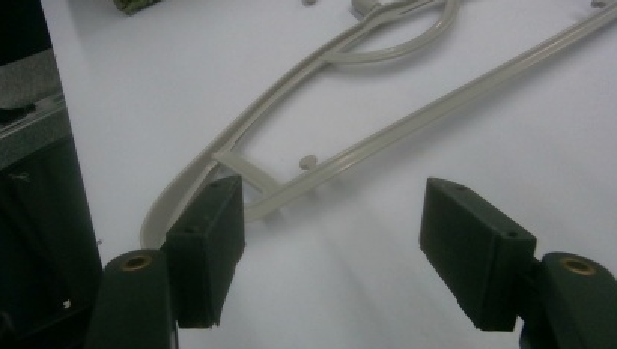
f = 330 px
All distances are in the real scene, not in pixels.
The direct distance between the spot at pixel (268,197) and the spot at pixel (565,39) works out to 8.6 inches.
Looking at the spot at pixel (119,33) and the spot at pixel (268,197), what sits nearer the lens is the spot at pixel (268,197).
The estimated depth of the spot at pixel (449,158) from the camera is 7.6 inches.
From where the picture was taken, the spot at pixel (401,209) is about 7.2 inches away.
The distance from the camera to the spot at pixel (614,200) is 6.7 inches.
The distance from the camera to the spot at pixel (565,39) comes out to 8.5 inches.
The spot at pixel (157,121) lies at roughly 9.3 inches from the camera.
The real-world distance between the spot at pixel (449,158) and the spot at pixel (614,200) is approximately 3.2 inches.
